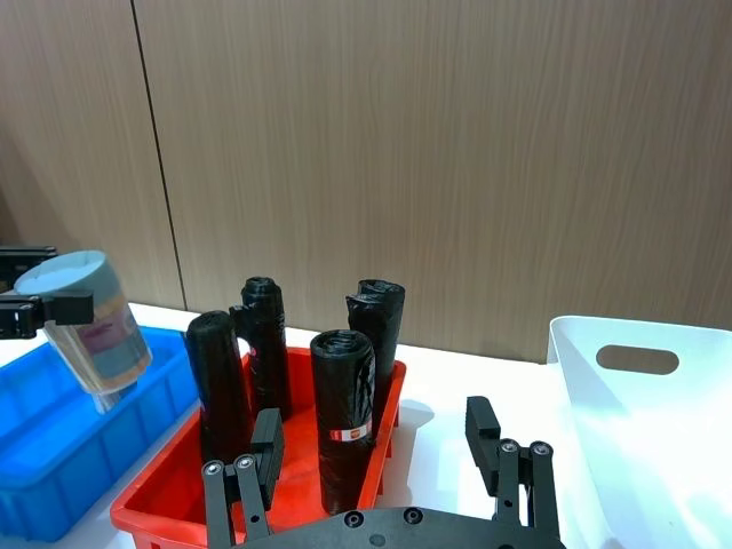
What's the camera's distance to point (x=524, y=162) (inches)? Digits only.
20.2
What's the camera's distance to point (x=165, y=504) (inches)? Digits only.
13.8
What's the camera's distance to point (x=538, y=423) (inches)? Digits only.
19.0
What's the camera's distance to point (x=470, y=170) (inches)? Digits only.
21.1
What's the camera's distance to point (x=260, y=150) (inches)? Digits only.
24.1
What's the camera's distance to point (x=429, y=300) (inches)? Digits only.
24.1
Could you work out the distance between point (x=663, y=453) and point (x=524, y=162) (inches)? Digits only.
13.1
